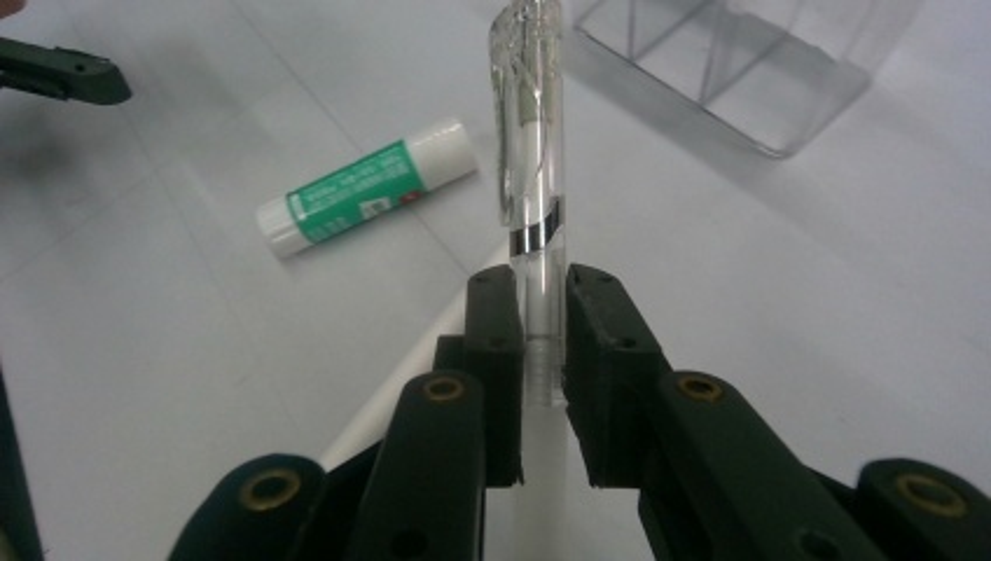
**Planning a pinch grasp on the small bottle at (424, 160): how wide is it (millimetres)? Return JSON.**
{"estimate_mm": 23}

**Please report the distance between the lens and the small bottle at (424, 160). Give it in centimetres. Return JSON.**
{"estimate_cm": 21.3}

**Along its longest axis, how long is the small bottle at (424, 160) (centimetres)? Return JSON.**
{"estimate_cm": 9.4}

